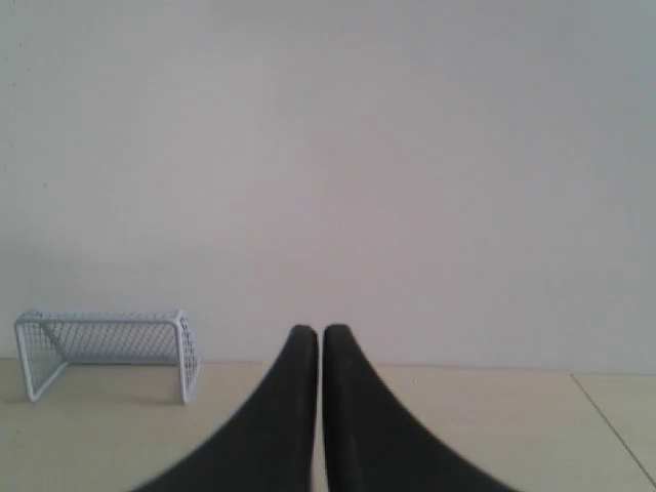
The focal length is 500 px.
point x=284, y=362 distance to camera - 0.095 m
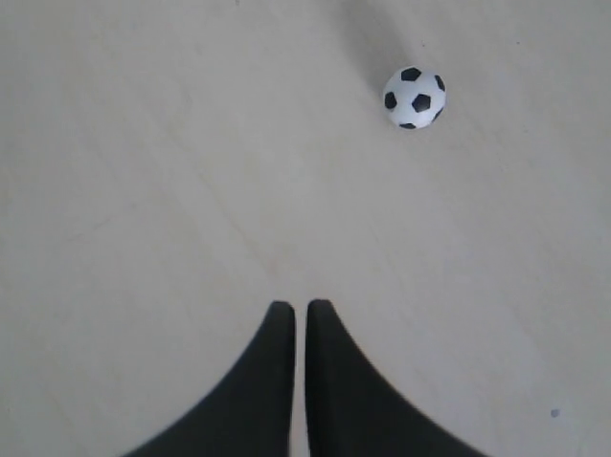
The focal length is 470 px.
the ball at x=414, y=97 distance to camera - 0.256 m
